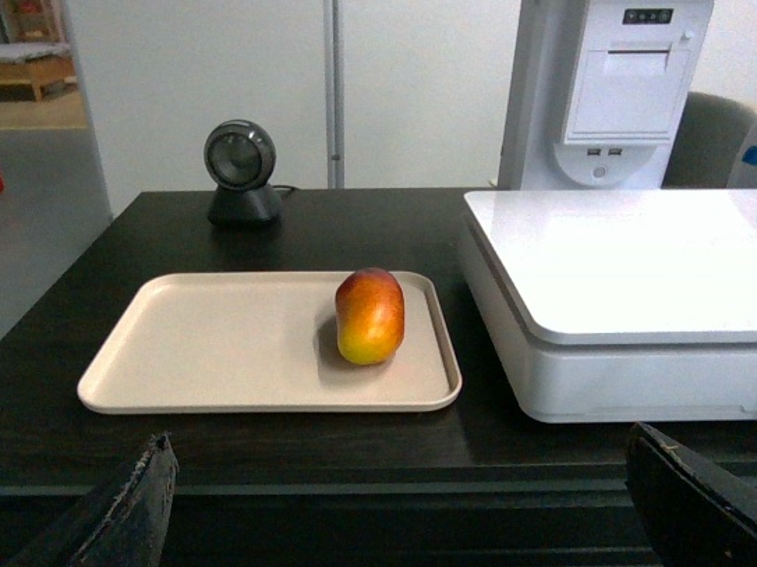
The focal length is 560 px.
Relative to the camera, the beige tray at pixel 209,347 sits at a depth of 19.7 inches.
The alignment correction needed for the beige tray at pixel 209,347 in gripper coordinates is 5.1 inches left and 8.2 inches down.
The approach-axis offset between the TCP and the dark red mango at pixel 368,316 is 12.3 inches.
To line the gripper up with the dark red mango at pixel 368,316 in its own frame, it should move 0.4 inches right and 6.3 inches down.
